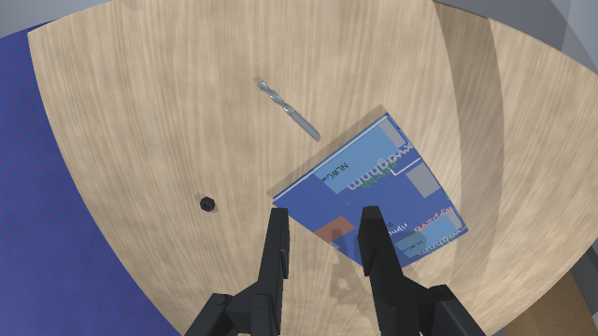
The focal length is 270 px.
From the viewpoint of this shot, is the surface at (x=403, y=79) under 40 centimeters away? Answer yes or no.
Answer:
yes
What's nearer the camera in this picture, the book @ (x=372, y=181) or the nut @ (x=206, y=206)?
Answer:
the book
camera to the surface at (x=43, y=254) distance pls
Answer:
26.8 centimeters
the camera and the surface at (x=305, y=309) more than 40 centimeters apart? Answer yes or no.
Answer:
yes
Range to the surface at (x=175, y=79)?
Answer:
22.0 centimeters
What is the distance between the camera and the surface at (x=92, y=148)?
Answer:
26.8 centimeters
